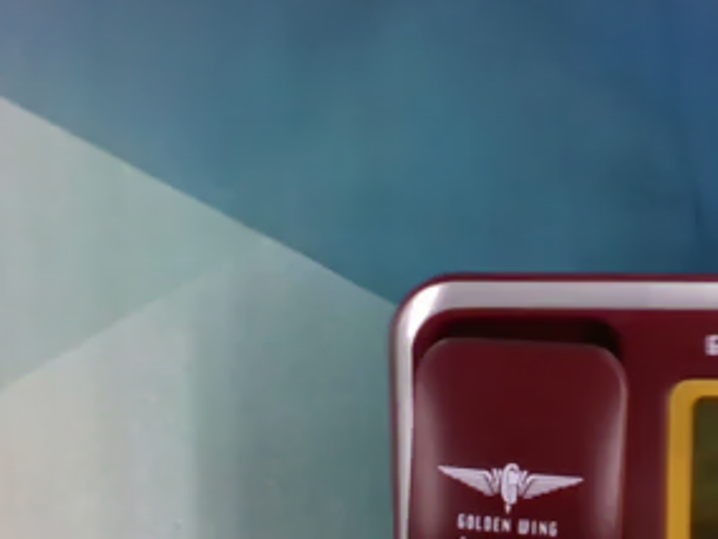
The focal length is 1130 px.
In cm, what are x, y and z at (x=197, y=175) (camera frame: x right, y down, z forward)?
(-4.8, -2.8, 35.4)

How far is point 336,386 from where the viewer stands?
345 mm

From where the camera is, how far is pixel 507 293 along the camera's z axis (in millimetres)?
271

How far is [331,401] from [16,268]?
10.3 cm

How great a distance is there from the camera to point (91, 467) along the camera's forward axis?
13.95 inches

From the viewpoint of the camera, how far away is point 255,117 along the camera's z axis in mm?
353

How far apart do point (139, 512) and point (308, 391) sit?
61mm

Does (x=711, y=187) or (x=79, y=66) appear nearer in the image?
(x=711, y=187)

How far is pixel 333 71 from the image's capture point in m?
0.350

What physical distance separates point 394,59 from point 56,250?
11.7cm

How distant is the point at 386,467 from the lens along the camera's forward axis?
341 mm

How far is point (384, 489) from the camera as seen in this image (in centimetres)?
34.2

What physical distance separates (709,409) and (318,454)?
0.126 m

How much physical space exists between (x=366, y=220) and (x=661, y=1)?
11.1cm

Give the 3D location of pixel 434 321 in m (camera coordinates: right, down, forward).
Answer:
(0.018, 0.012, 0.274)

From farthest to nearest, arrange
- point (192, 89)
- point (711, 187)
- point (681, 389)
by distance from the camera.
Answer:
point (192, 89) → point (711, 187) → point (681, 389)

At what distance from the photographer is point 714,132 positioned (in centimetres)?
33.3

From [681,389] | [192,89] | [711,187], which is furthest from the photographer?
[192,89]

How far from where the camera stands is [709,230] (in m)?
0.332

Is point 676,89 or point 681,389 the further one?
point 676,89

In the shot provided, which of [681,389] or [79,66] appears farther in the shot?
[79,66]

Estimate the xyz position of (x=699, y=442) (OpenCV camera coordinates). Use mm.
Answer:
(82, 42, 269)

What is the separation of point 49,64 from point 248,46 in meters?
0.060
